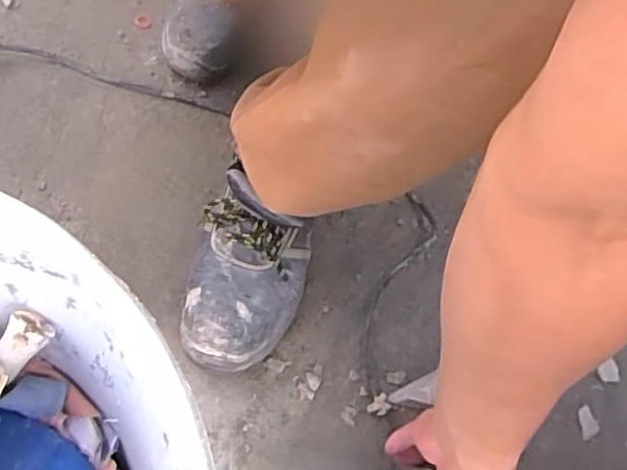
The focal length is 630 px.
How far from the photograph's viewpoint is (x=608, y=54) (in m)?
0.225

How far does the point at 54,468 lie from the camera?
13.37 inches

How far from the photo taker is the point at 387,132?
1.287ft

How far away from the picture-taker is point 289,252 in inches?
24.31

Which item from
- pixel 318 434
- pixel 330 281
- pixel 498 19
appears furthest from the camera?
pixel 330 281

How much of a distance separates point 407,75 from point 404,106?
0.023m

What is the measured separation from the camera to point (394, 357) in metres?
0.647

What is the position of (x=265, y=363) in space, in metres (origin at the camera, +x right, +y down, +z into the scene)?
(-0.048, 0.123, 0.608)

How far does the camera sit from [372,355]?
0.641 meters

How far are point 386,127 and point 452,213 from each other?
0.358 metres

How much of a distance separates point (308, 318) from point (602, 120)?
0.439 metres

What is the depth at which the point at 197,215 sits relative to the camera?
65.6 cm

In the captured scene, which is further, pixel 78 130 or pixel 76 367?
pixel 78 130

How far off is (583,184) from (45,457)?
1.015 ft

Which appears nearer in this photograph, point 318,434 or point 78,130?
point 318,434

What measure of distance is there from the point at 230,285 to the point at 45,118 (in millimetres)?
307

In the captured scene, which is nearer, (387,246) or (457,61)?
(457,61)

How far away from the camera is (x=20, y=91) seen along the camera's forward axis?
0.689 metres

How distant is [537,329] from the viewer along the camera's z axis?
33.6 cm

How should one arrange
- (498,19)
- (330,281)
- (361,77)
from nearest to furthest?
(498,19)
(361,77)
(330,281)

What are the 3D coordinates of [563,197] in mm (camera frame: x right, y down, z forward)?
(93, -14, 274)

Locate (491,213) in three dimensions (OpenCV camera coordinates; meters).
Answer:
(0.077, -0.010, 0.315)

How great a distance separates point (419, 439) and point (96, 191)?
0.396 metres
